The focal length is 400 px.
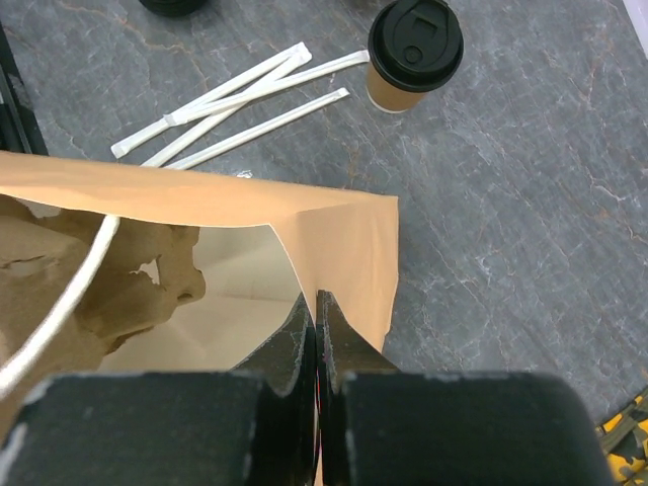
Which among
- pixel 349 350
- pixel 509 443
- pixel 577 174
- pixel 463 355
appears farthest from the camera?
pixel 577 174

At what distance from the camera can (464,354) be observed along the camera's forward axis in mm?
441

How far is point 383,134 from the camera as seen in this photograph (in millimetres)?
451

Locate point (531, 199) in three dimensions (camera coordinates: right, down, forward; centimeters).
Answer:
(24.5, -5.2, 46.1)

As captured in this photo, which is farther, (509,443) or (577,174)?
(577,174)

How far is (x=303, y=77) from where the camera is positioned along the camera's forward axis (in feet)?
1.451

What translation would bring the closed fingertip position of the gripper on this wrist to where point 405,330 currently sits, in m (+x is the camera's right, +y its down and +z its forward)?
(0.094, 0.075, 0.288)

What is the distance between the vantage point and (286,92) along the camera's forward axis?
17.53 inches

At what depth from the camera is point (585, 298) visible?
45.9cm

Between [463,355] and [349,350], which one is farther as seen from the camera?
[463,355]

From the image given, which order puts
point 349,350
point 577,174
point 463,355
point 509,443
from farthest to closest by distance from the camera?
point 577,174 > point 463,355 > point 349,350 > point 509,443

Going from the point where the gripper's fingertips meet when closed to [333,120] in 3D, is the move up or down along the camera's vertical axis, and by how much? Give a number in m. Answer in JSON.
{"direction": "up", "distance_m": 0.160}

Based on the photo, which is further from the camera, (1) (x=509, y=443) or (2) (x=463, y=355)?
(2) (x=463, y=355)

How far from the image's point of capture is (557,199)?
0.464 metres

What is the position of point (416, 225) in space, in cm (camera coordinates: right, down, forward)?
(10.7, -2.1, 44.7)

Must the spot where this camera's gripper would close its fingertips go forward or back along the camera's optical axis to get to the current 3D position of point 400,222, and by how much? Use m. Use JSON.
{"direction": "forward", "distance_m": 0.298}

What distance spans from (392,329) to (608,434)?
10.71 inches

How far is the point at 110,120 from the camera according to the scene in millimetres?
426

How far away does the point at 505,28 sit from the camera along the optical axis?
1.557 feet

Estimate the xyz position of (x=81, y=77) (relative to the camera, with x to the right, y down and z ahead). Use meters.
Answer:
(-0.262, -0.181, 0.426)

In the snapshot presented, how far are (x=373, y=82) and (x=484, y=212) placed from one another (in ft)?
0.633

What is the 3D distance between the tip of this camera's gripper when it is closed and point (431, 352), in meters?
0.330

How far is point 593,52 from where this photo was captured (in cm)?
48.3

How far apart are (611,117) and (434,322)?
33.4cm

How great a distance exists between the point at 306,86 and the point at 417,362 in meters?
0.333

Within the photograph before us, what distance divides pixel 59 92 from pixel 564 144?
0.578 m

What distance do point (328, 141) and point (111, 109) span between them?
0.238 m
